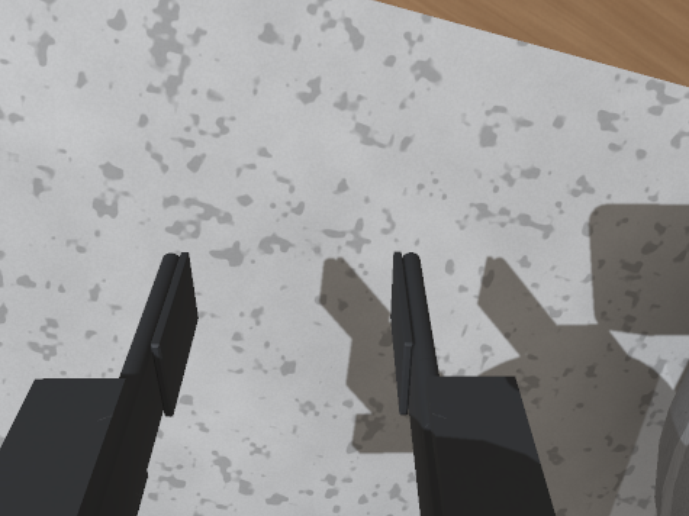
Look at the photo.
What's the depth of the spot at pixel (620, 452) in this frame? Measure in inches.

9.7

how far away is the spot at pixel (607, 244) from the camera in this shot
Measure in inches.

8.3

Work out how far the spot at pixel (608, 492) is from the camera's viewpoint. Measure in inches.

10.0

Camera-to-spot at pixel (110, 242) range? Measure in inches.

8.1

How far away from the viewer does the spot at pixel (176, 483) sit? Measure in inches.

9.6

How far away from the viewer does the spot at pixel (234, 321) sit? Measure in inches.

8.6

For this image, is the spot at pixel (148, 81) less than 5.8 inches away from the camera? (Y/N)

N

